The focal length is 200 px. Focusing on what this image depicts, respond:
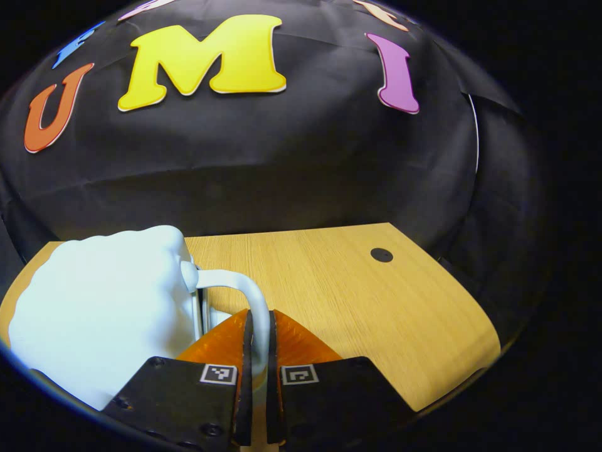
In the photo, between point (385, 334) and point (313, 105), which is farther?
point (313, 105)

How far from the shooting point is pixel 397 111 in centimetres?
35.6

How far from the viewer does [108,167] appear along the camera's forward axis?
0.24 metres

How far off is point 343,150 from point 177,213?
1.230 feet

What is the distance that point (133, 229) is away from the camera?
327 mm

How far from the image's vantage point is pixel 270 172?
0.36 meters

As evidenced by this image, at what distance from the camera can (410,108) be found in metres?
0.35

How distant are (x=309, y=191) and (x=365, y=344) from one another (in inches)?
13.12

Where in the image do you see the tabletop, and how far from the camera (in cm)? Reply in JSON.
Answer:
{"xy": [367, 302], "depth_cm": 27.0}

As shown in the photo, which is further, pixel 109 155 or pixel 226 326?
pixel 109 155

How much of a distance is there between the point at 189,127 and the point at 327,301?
39.7 centimetres

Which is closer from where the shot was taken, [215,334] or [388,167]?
[215,334]

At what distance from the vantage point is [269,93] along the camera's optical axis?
0.923 feet

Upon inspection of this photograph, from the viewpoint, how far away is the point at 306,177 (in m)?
0.39

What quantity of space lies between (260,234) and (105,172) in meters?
0.38

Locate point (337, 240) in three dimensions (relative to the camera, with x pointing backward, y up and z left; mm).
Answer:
(-418, -34, -78)

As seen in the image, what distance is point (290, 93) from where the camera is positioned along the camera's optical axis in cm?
29.0

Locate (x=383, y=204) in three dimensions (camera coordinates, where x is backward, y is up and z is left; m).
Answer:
(-0.482, 0.062, -0.216)
